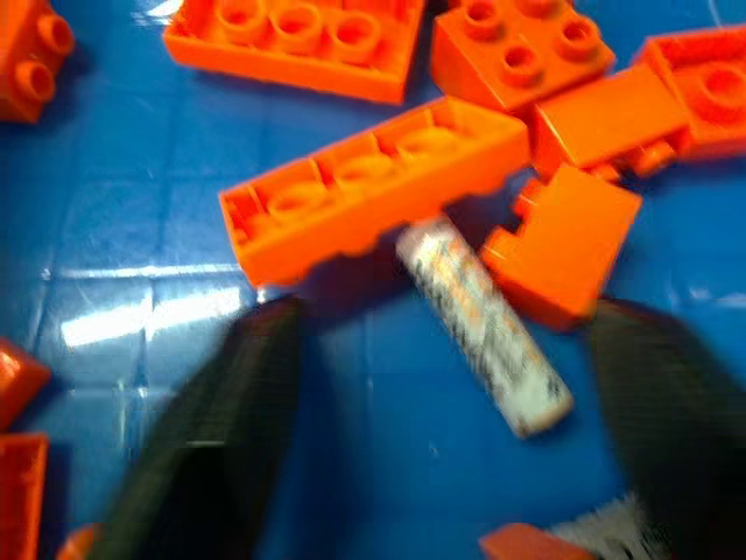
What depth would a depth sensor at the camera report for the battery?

The depth is 9.0 centimeters.

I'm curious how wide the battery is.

Probably around 1.3 centimeters.

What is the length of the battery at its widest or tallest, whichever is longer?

About 4.8 centimeters, I think.

